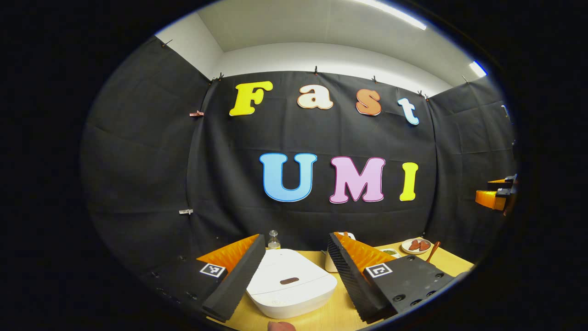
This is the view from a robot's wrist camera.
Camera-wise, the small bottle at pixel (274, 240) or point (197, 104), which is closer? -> the small bottle at pixel (274, 240)
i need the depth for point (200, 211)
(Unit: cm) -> ~80.3 cm
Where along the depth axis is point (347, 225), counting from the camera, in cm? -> ~77.0 cm
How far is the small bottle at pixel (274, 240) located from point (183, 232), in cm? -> ~63.8 cm
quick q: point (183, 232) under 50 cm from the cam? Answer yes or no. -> no
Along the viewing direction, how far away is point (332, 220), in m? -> ~0.782 m
